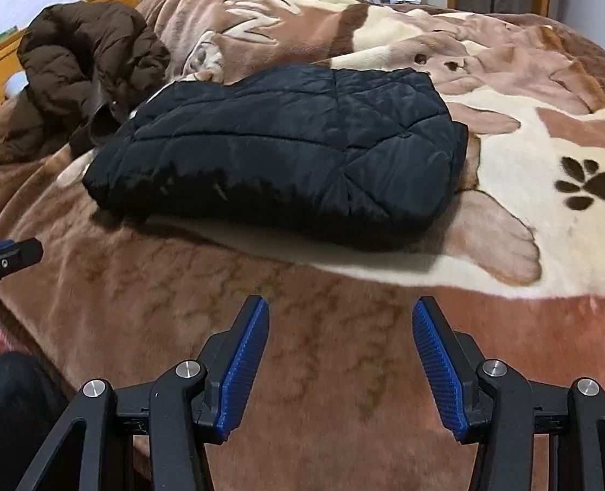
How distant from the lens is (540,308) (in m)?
0.256

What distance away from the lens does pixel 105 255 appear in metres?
0.385

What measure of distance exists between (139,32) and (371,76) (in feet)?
2.174

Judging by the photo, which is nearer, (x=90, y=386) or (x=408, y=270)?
(x=90, y=386)

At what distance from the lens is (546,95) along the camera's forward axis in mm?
484

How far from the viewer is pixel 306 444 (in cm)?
21.8

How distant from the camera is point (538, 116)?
432 mm

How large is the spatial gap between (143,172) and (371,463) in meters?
0.385

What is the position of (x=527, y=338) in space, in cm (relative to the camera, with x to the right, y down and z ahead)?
(19.6, 8.8, 24.0)

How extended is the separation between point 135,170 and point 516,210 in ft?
1.556

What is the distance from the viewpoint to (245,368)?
9.1 centimetres

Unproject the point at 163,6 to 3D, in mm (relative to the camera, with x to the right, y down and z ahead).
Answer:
(-454, -713, 766)

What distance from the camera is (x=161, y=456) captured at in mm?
54

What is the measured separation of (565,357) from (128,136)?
60.8cm

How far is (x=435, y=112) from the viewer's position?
1.115ft

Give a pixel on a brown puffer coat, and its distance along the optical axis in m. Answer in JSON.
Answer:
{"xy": [87, 57], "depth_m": 0.604}

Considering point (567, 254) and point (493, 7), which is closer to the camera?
point (567, 254)

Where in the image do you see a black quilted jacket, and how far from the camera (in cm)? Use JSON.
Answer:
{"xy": [282, 149], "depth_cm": 31.9}
